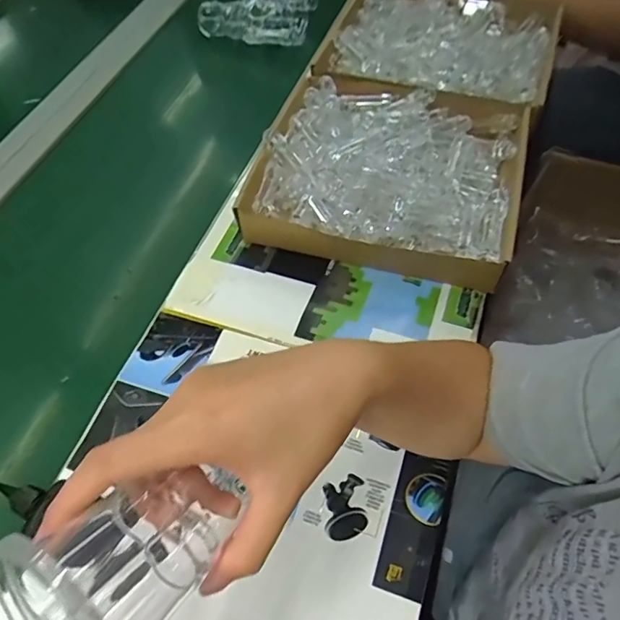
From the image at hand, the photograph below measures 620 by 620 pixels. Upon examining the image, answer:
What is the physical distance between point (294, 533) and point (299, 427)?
0.762 feet

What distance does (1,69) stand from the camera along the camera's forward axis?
1229 millimetres

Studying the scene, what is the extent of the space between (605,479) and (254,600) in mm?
273

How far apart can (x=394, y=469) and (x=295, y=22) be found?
77.4cm

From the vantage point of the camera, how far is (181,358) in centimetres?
52.3

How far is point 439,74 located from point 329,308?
0.374m

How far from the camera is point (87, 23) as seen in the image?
1148 mm

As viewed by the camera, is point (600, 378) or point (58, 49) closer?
point (600, 378)

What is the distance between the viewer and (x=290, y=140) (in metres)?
0.599

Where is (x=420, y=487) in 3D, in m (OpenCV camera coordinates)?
(0.097, 0.155, 0.437)

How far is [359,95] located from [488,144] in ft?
0.610

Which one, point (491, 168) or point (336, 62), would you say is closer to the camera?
point (491, 168)

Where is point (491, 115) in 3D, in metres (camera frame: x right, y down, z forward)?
(0.228, -0.245, 0.628)

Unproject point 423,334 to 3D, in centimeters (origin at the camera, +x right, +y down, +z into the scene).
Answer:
(11.8, 2.6, 52.1)

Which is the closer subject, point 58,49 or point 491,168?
point 491,168

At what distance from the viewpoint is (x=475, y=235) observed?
54.2 cm

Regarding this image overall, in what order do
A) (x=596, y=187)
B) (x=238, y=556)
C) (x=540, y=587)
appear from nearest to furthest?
(x=238, y=556), (x=540, y=587), (x=596, y=187)

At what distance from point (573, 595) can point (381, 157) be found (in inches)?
17.20

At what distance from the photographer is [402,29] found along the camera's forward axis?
79.1cm

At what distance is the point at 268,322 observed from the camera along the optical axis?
1.771ft

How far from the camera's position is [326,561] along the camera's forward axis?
40.9 centimetres

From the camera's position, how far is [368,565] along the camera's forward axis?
1.331 feet

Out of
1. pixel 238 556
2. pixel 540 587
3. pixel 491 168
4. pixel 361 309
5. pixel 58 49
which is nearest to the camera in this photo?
pixel 238 556
